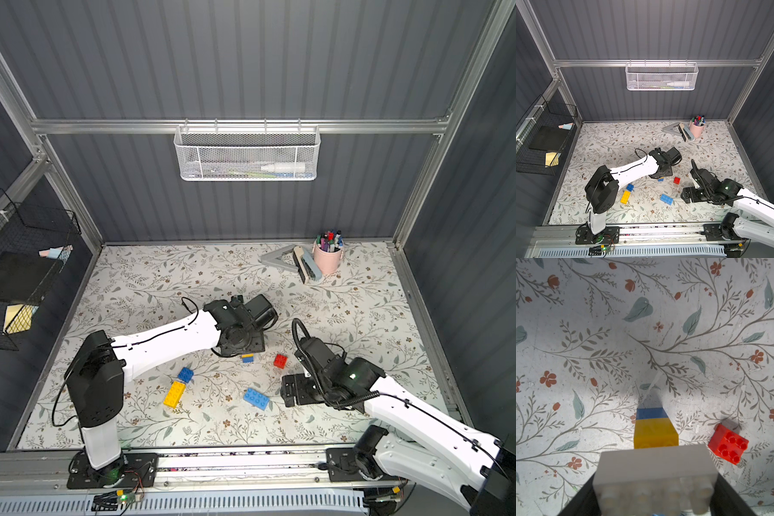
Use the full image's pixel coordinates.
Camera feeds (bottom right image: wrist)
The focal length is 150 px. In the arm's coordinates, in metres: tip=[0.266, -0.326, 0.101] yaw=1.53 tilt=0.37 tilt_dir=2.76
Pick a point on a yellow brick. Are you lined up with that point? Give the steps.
Yellow brick: pixel (655, 435)
Going straight down, the gripper lands at: (654, 475)
Offset right in the picture ≈ 0.003 m
Offset up in the picture ≈ 0.016 m
Picture right, in the arm's axes = (cos(yaw), sin(yaw)) = (cos(1.53), sin(1.53)) = (0.041, 0.999)
Picture up, in the arm's axes = (-sin(yaw), cos(yaw)) = (-0.999, 0.041)
Move = offset right · picture right + offset up · picture up = 0.003 · (0.041, 0.999) + 0.016 · (-0.999, 0.041) = (-0.016, 0.004) m
Target = tip + move = (0.266, -0.326) + (-0.016, 0.004) = (0.250, -0.322) m
Length of the move = √((-0.016)² + 0.004²) = 0.016 m
Lined up (within 0.02 m)? 0.016 < 0.02, so yes
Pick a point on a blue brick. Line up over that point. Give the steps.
Blue brick: pixel (651, 412)
Going straight down, the gripper lands at: (654, 475)
Offset right in the picture ≈ 0.005 m (measured parallel to the ground, though from here the point appears left of the landing spot)
Offset up in the picture ≈ 0.021 m
Picture right, in the arm's axes = (cos(yaw), sin(yaw)) = (cos(1.53), sin(1.53)) = (0.041, 0.999)
Picture up, in the arm's axes = (-sin(yaw), cos(yaw)) = (-0.999, 0.041)
Move = offset right · picture right + offset up · picture up = 0.005 · (0.041, 0.999) + 0.021 · (-0.999, 0.041) = (-0.021, 0.006) m
Target = tip + move = (0.266, -0.326) + (-0.021, 0.006) = (0.245, -0.320) m
Length of the move = √((-0.021)² + 0.006²) = 0.022 m
Lined up before moving (within 0.02 m)? 0.022 ≥ 0.02, so no
